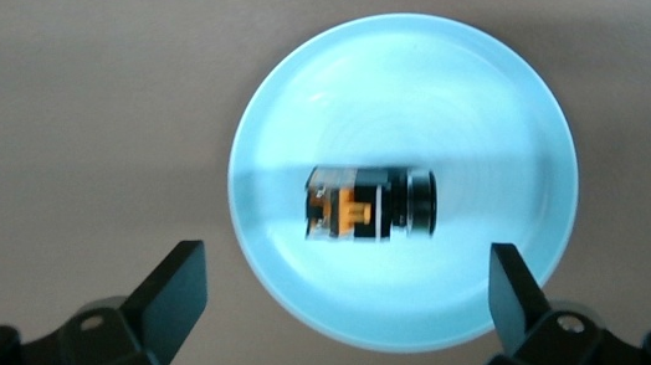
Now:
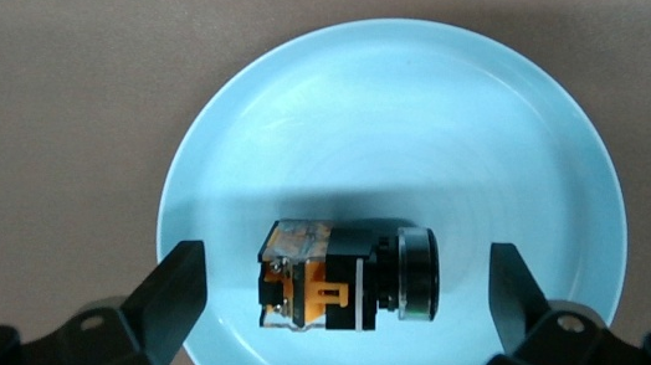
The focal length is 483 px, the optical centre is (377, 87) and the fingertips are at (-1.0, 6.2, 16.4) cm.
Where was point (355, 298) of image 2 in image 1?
[376, 217]
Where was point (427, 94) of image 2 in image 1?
[431, 72]
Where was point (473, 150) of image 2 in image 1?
[467, 116]
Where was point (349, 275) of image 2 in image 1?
[371, 200]
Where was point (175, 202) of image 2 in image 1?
[241, 154]
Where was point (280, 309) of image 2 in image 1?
[321, 223]
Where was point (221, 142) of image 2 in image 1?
[275, 106]
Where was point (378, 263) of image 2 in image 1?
[392, 192]
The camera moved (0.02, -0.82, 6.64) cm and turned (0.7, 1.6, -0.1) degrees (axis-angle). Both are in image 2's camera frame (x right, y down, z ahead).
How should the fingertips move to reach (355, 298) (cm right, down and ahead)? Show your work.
In image 1: (376, 217)
Lens distortion: small
Without the rotation = (376, 217) rotated by (-0.7, -1.6, 0.1) degrees = (362, 223)
Parallax in y = 223 − 298 = -75 px
Pixels from centre = 223 − 87 = 136 px
Depth = (focal length × move down − pixels from centre × move ahead) / parallax = (483 × (-0.82) − 136 × 6.64) / (-75) = (-396.06 − 903.04) / (-75) = -1299.1 / (-75) = 17.3 cm
Right of the camera = (x − centre x) × depth / focal length = (355 − 377) × 17.3 / 483 = -0.8 cm
Down from the camera = (y − centre y) × depth / focal length = (298 − 87) × 17.3 / 483 = 7.6 cm
From the fingertips = (right, down, depth) − fingertips = (-0.8, 7.6, 17.3) − (-1.0, 6.2, 16.4) = (0.2, 1.4, 0.9) cm
Would the fingertips close on that exact spot? maybe
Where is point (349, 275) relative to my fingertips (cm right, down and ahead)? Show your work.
In image 1: (371, 200)
Lens distortion: small
Without the rotation = (371, 200) rotated by (-0.7, -1.6, 0.1) degrees = (357, 206)
Parallax in y = 206 − 275 = -69 px
Pixels from centre = 206 − 87 = 119 px
Depth = (focal length × move down − pixels from centre × move ahead) / parallax = (483 × (-0.82) − 119 × 6.64) / (-69) = (-396.06 − 790.16) / (-69) = -1186.22 / (-69) = 17.2 cm
Right of the camera = (x − centre x) × depth / focal length = (349 − 377) × 17.2 / 483 = -1.0 cm
Down from the camera = (y − centre y) × depth / focal length = (275 − 87) × 17.2 / 483 = 6.7 cm
From the fingertips = (right, down, depth) − fingertips = (-1.0, 6.7, 17.2) − (-1.0, 6.2, 16.4) = (0.0, 0.5, 0.8) cm
Would the fingertips close on that exact spot? maybe
